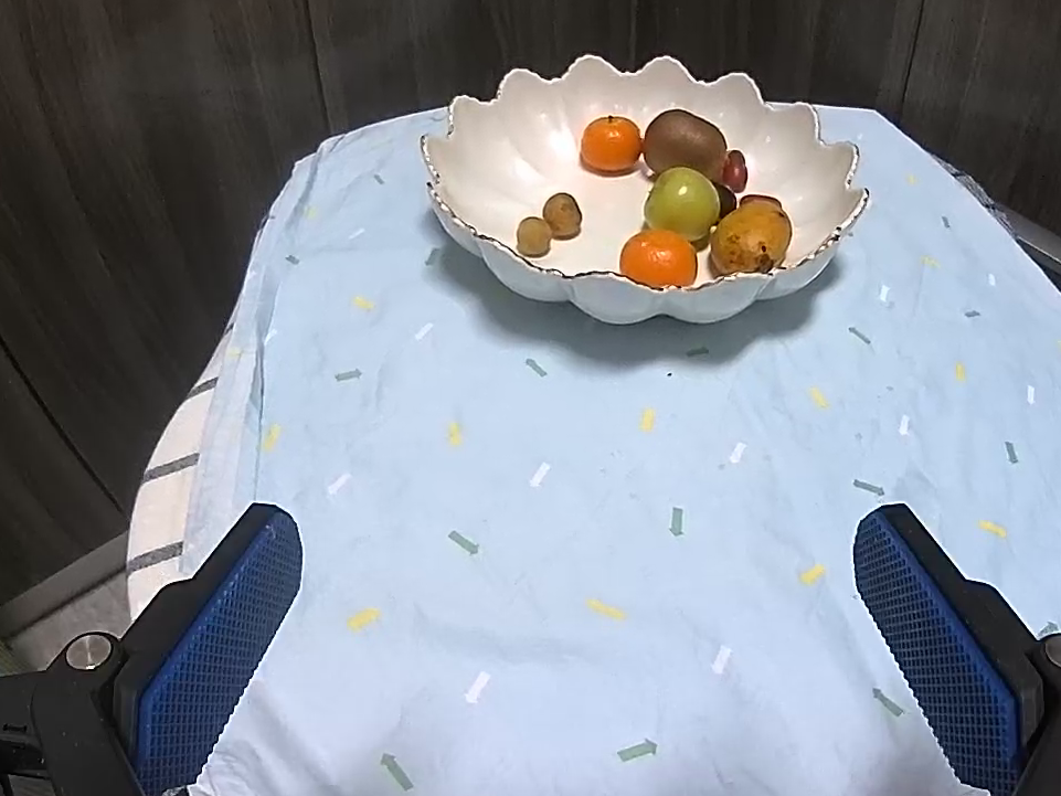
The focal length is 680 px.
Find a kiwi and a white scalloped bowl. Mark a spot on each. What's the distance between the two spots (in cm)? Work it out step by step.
Kiwi: pixel (680, 141), depth ≈ 46.2 cm
White scalloped bowl: pixel (508, 151), depth ≈ 48.4 cm
Difference in the image plane ≈ 12.3 cm
Depth difference = 48.4 - 46.2 = 2.2 cm
Distance = sqrt(difference in the image plane^2 + depth difference^2) = sqrt(12.3^2 + 2.2^2) = 12.5 cm
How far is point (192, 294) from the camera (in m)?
0.611
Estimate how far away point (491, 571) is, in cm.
27.1
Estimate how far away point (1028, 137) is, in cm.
52.4
